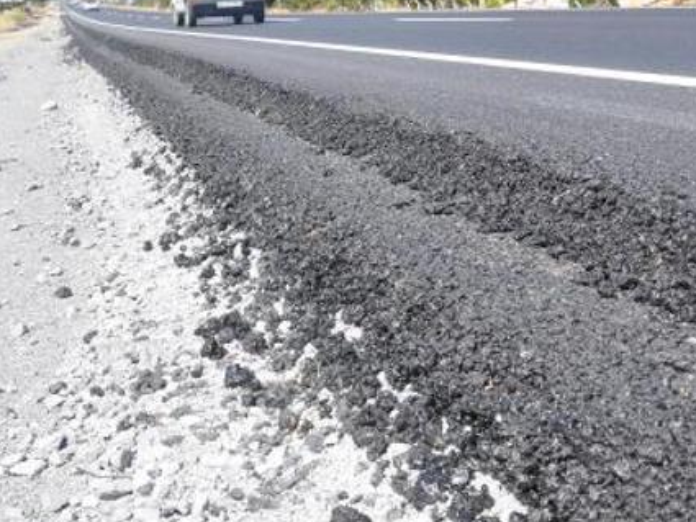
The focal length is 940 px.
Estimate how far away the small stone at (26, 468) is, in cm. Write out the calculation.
Endpoints: (6, 469), (47, 467)
Actual size ≈ 11.8 cm
Size in the image = √((47 − 6)² + (469 − 467)²) = 41 px
Distance = focal length × actual size / size in the image = 940 × 11.8 / 41 = 270.5 cm
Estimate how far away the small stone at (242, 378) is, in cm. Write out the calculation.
Endpoints: (224, 379), (261, 383)
Actual size ≈ 11.2 cm
Size in the image = √((261 − 224)² + (383 − 379)²) = 37 px
Distance = focal length × actual size / size in the image = 940 × 11.2 / 37 = 284.5 cm
